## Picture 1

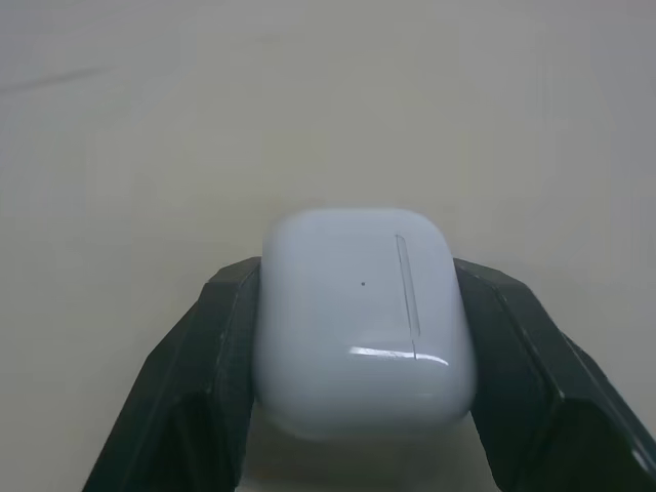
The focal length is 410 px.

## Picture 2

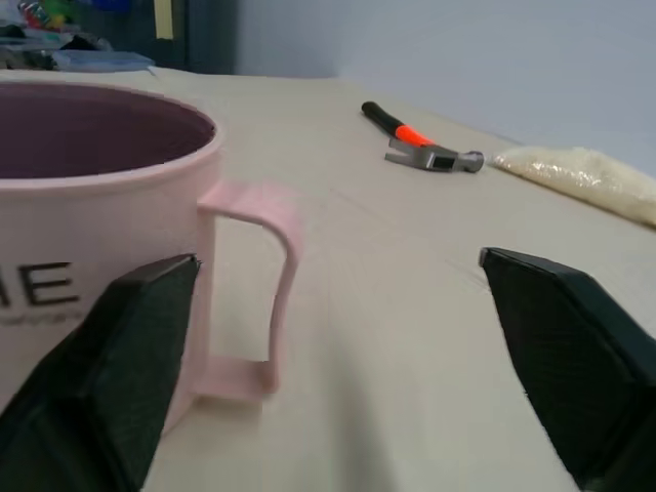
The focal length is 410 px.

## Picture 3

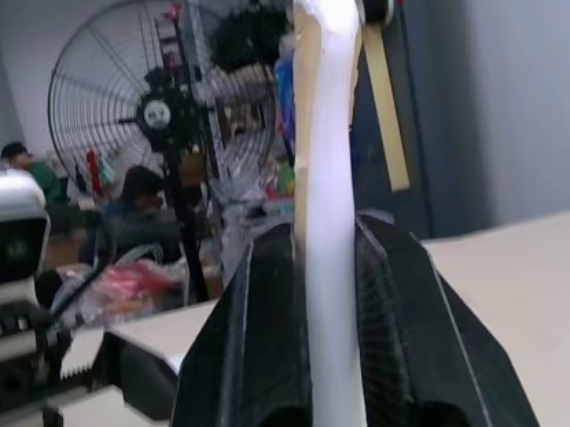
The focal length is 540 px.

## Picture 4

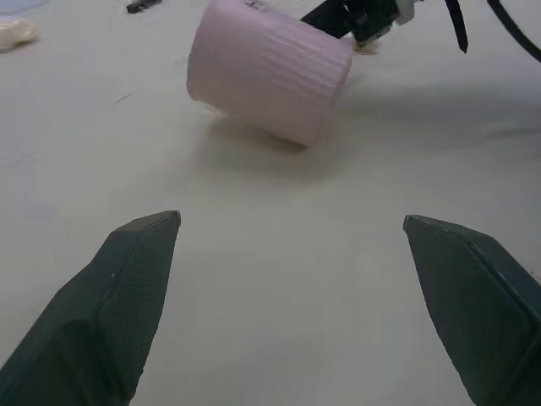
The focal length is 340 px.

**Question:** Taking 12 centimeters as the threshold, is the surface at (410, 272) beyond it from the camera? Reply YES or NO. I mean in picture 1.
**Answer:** NO

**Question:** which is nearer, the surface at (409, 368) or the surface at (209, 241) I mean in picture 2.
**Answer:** The surface at (209, 241)

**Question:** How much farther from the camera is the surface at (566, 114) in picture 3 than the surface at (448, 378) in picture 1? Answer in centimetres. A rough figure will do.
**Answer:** 78 centimeters

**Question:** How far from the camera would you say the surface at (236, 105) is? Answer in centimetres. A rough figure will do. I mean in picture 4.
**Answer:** Around 23 centimeters

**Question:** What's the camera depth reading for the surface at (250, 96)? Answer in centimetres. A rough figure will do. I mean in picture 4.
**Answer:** Around 22 centimeters

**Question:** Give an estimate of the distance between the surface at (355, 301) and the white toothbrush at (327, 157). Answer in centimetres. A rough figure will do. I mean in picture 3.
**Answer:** Around 2 centimeters

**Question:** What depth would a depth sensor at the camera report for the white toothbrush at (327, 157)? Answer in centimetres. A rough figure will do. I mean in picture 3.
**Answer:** Around 8 centimeters

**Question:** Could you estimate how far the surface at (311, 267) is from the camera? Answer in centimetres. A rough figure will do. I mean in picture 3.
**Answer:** Around 8 centimeters

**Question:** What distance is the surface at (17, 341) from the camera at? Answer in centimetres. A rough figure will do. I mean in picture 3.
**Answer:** Around 22 centimeters

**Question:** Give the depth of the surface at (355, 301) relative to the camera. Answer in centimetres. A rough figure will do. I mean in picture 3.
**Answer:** Around 8 centimeters

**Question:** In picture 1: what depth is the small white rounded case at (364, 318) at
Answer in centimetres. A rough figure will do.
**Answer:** Around 8 centimeters

